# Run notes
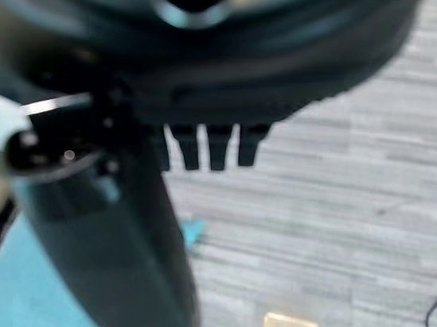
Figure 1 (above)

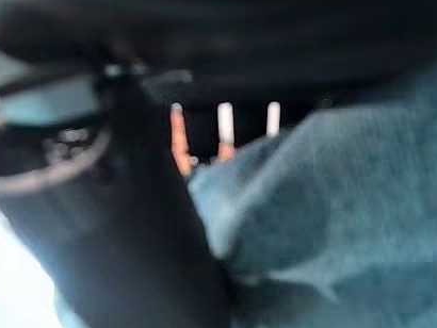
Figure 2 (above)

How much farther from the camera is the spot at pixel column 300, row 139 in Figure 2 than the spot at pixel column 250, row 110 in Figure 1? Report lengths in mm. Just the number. 21
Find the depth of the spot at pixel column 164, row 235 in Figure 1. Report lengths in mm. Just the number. 72
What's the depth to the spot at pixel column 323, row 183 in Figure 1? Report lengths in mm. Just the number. 615
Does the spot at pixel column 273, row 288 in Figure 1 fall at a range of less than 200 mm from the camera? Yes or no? no
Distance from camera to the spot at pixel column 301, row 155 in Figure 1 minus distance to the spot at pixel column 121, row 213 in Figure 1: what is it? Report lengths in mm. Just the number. 597
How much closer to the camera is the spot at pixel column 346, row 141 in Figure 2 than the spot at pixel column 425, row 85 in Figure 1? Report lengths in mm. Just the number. 642
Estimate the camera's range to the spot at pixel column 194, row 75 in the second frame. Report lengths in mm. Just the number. 64
